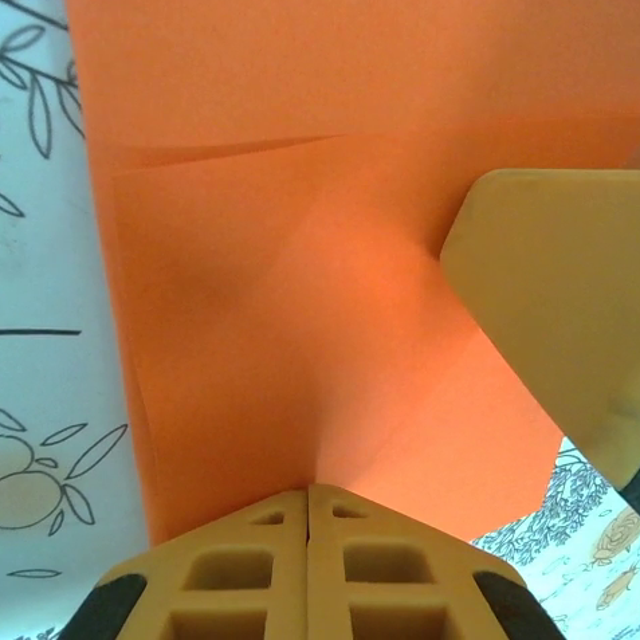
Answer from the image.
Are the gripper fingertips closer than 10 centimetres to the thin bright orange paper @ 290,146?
yes
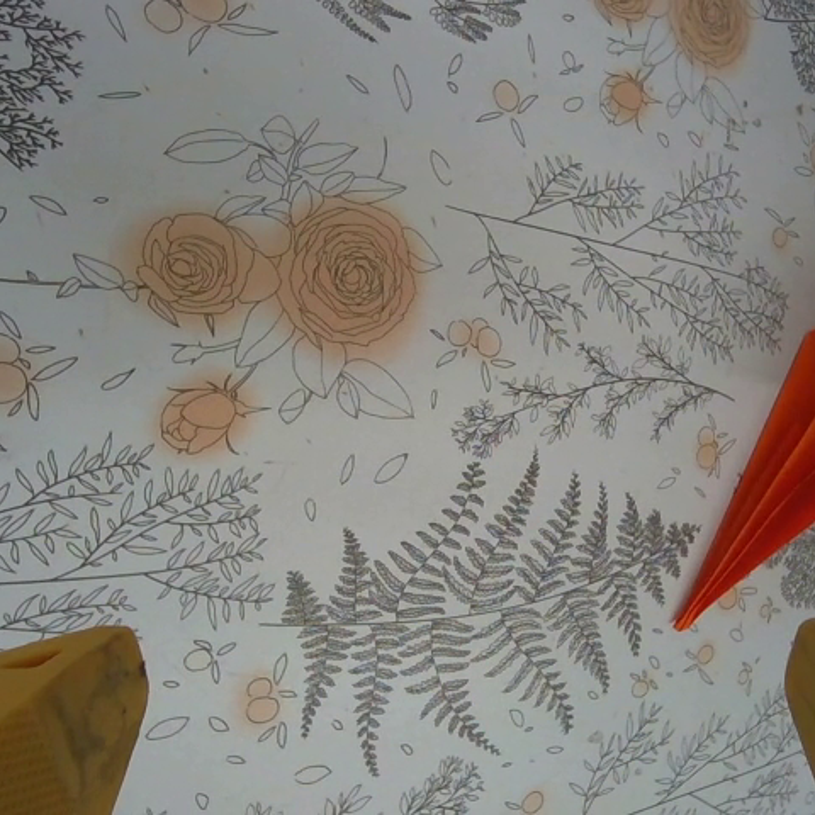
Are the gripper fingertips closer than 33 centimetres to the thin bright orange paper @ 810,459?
yes
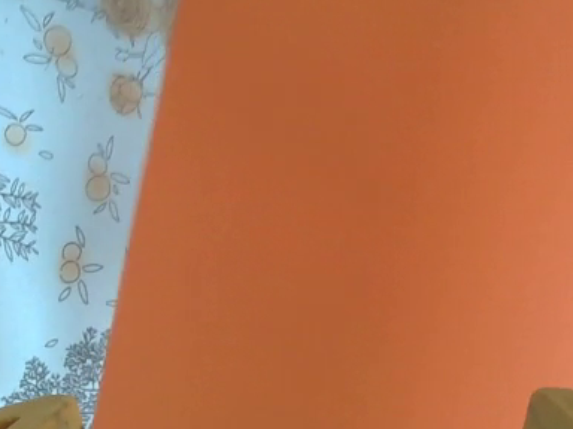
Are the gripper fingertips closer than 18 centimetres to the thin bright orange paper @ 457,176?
yes
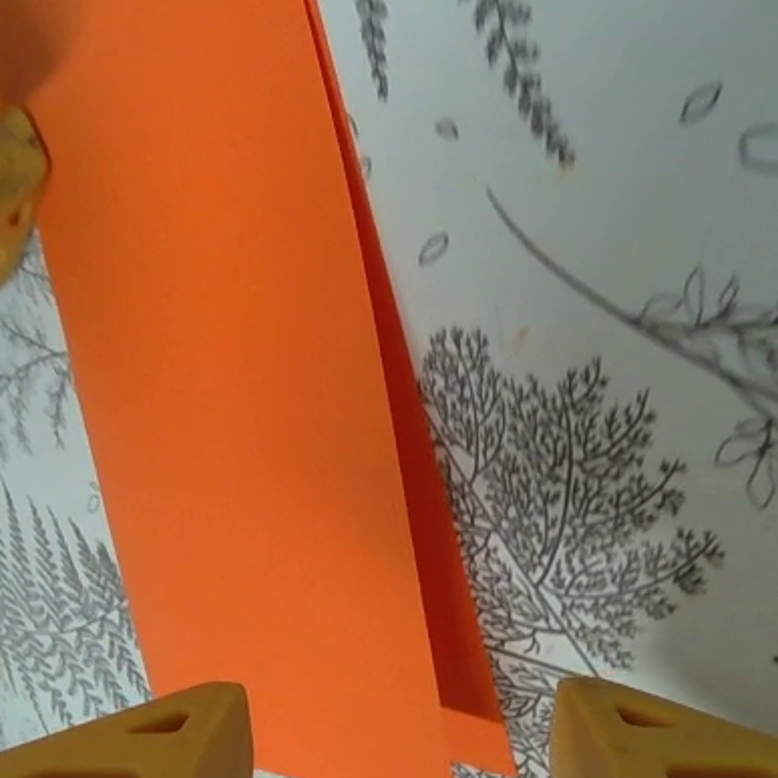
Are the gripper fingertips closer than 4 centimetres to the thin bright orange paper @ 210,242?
no
